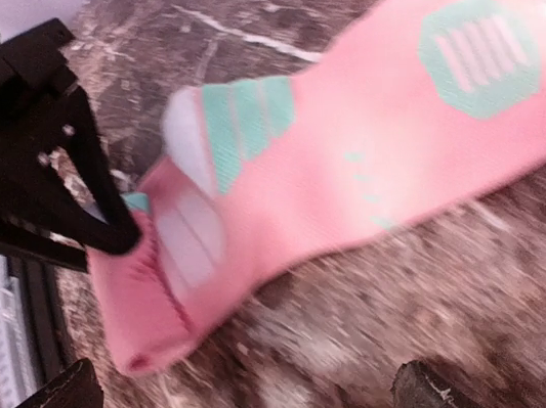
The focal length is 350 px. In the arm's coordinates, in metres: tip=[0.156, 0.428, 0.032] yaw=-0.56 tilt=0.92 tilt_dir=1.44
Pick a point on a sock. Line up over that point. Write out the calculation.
Sock: pixel (449, 92)
Where the gripper would land: (287, 376)
Error right in the picture ≈ 0.071 m
Error up in the picture ≈ 0.088 m
Picture right, in the arm's axes = (cos(yaw), sin(yaw)) = (cos(-0.56), sin(-0.56)) = (0.847, -0.531)
Picture up, in the arm's axes = (-sin(yaw), cos(yaw)) = (0.531, 0.847)
Move = error right * picture right + error up * picture up = 0.071 * (0.847, -0.531) + 0.088 * (0.531, 0.847) = (0.107, 0.037) m
New position = tip + move = (0.156, 0.428) + (0.107, 0.037) = (0.263, 0.465) m
Distance to move = sqrt(0.107^2 + 0.037^2) = 0.113 m
Lined up to begin with (within 0.02 m)? 0.113 >= 0.02, so no
